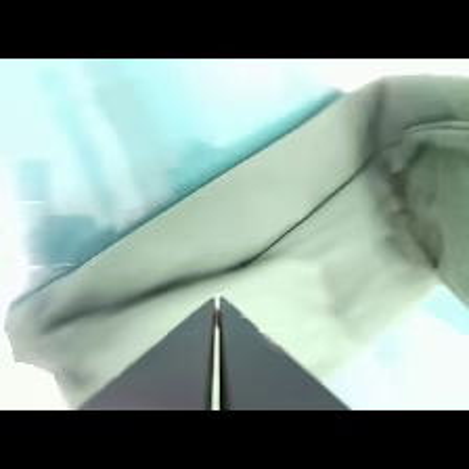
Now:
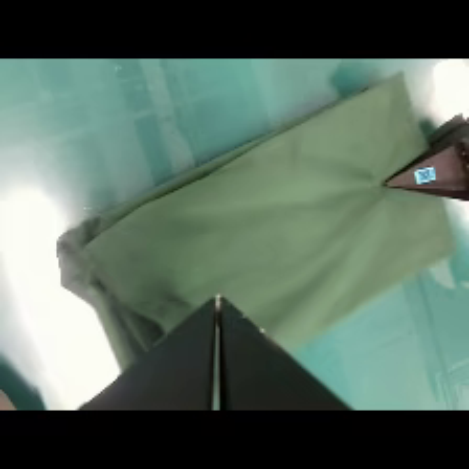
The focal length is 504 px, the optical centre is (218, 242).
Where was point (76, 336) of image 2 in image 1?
out of view
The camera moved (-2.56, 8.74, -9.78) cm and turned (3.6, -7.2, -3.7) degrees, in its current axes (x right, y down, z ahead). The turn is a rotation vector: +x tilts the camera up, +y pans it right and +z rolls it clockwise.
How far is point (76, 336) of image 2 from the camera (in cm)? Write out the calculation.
Same point in image 1: out of view, so can't triangulate
Depth by eye: about 43.8 cm
